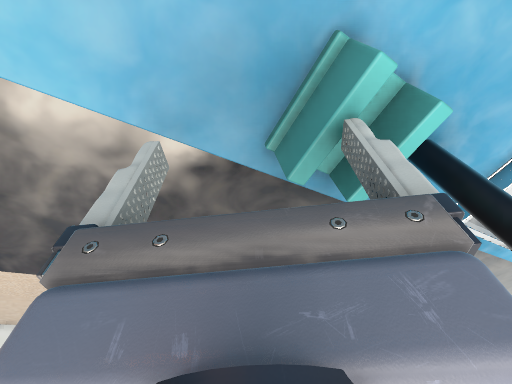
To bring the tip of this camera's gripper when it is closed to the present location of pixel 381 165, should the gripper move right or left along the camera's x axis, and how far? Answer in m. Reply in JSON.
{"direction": "right", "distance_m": 0.057}

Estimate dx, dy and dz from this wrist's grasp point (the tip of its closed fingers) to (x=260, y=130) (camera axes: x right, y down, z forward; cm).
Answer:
(0.6, -1.8, 3.7)

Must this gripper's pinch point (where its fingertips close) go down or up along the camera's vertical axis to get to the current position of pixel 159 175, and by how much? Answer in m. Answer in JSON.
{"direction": "down", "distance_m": 0.020}

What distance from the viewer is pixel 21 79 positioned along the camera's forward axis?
14.7cm

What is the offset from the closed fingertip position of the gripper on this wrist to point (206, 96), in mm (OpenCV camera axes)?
(-31, -35, 13)

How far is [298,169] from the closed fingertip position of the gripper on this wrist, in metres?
0.036

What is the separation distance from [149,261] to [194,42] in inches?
5.36

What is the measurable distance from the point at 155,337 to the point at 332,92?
0.155m

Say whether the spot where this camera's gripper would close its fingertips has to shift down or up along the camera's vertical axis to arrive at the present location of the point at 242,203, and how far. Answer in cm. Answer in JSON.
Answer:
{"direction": "down", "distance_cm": 4.1}

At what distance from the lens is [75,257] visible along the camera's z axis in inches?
2.85

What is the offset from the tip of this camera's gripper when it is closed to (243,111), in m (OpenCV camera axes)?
(-0.007, -0.028, 0.025)

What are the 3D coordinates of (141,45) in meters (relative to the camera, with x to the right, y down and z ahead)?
(-0.066, -0.084, 0.148)

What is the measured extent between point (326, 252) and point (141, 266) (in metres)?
0.048

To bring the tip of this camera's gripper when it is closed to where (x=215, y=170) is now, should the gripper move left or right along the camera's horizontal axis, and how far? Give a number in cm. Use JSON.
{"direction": "left", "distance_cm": 3.2}

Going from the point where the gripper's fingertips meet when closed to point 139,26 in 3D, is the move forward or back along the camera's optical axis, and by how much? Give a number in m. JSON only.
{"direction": "back", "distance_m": 0.019}

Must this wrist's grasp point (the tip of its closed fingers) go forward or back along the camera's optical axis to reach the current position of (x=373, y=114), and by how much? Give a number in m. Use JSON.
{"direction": "forward", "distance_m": 0.039}

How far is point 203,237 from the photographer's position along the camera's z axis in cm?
7.3

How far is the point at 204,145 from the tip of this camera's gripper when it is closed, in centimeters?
5.2

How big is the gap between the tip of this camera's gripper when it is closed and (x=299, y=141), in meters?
0.035

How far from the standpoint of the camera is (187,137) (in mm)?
190
